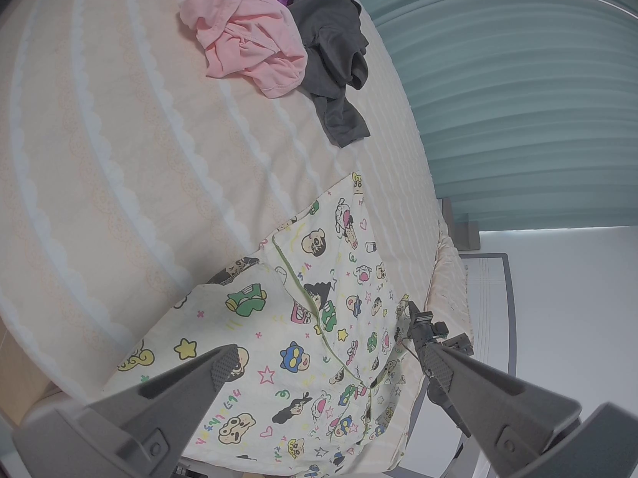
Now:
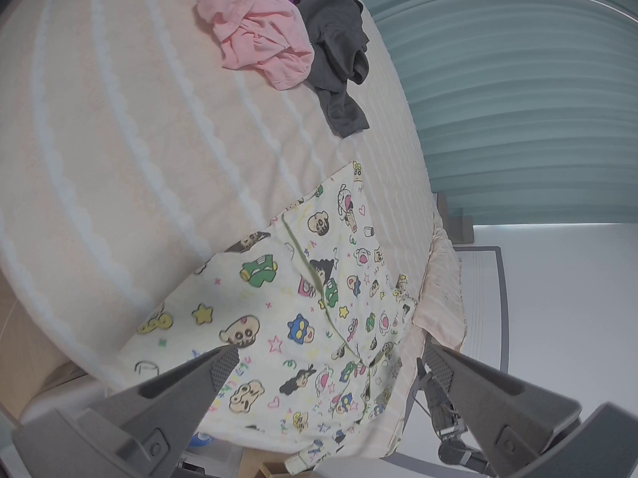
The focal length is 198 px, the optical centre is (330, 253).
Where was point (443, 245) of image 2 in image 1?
[449, 253]
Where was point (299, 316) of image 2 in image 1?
[293, 343]
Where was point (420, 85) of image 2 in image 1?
[423, 89]
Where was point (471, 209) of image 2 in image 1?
[477, 214]
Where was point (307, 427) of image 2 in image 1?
[303, 453]
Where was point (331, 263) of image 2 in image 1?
[327, 285]
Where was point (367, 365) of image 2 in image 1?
[369, 386]
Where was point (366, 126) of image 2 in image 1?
[367, 133]
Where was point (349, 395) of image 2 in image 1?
[348, 418]
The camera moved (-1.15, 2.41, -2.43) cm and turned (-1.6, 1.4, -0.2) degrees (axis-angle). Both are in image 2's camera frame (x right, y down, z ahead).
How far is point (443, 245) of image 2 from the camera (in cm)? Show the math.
Same point in image 1: (449, 253)
Lens distortion: too large to triangulate
Depth by eye ≈ 103.4 cm
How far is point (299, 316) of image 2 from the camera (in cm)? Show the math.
Same point in image 1: (293, 343)
Lens distortion: too large to triangulate
Depth by eye ≈ 27.8 cm
